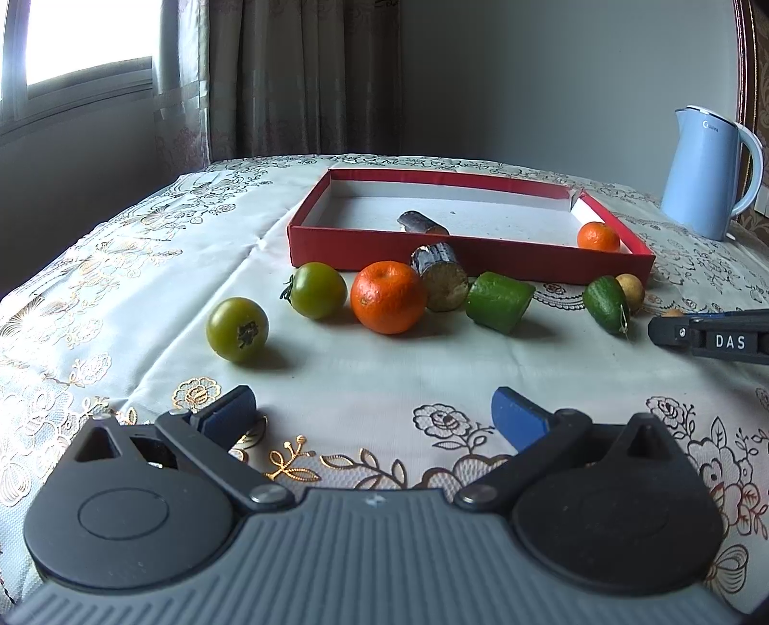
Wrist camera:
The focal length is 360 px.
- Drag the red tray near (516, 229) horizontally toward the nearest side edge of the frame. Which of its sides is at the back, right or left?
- left
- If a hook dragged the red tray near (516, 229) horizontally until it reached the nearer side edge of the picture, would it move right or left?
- right
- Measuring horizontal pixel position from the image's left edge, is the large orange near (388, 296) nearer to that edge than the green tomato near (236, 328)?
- no
